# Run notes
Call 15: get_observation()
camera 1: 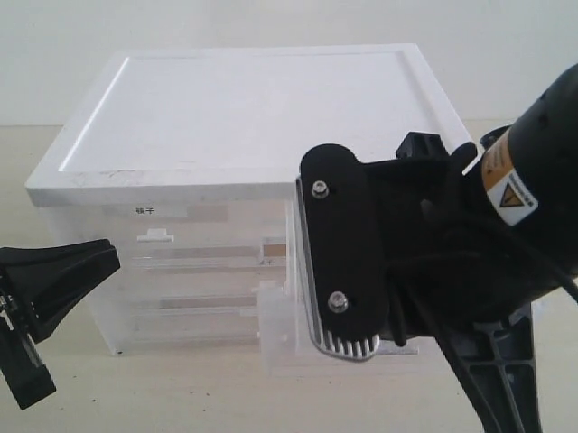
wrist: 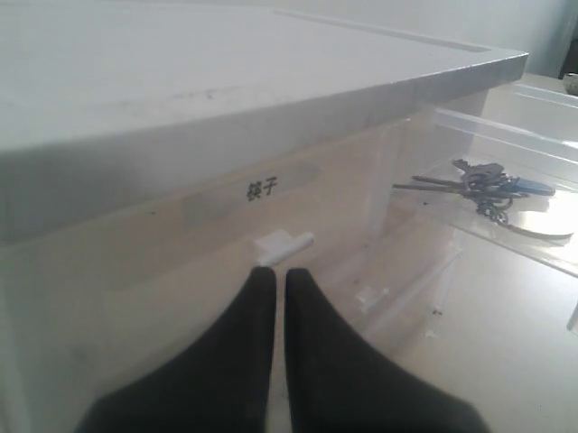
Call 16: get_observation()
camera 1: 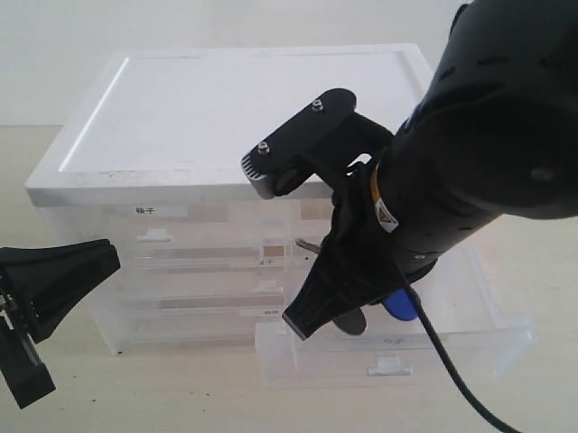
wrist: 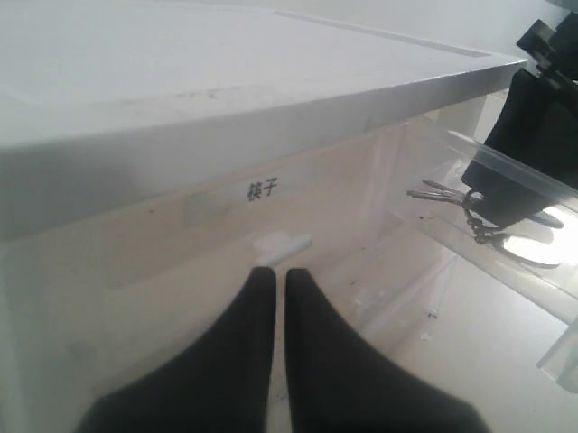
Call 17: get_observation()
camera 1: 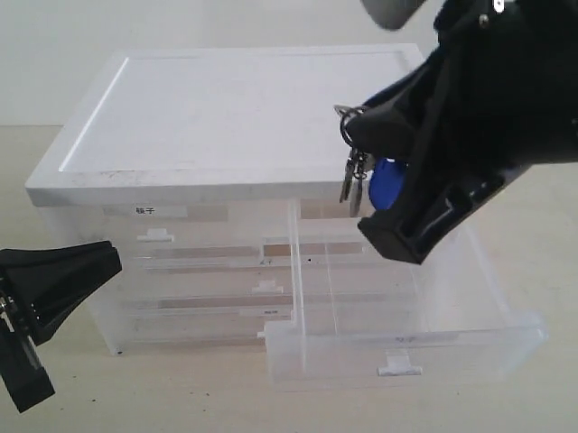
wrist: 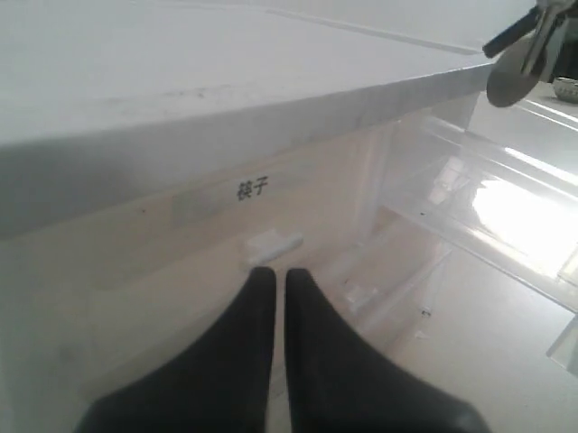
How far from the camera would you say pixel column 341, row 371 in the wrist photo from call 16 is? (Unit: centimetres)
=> Around 7 centimetres.
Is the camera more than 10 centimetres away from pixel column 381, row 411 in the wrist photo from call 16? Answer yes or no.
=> No.
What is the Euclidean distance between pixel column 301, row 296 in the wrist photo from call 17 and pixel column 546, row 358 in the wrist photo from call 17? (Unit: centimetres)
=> approx 38 centimetres
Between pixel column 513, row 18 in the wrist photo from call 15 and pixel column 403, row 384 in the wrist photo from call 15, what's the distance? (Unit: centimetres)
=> It comes to 155 centimetres.
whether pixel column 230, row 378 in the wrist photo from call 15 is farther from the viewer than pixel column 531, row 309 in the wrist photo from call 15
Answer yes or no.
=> No.
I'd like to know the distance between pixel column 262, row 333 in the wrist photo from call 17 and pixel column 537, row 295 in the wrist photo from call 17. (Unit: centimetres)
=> Somewhere around 47 centimetres.
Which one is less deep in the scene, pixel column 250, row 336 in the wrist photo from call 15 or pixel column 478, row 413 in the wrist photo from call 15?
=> It looks like pixel column 250, row 336 in the wrist photo from call 15 is nearer.
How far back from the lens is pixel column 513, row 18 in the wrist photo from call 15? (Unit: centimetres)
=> The depth is 135 centimetres.
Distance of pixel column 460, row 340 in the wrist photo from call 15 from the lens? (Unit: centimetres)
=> Around 39 centimetres.
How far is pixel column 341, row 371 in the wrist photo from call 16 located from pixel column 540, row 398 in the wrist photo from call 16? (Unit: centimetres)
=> 36 centimetres
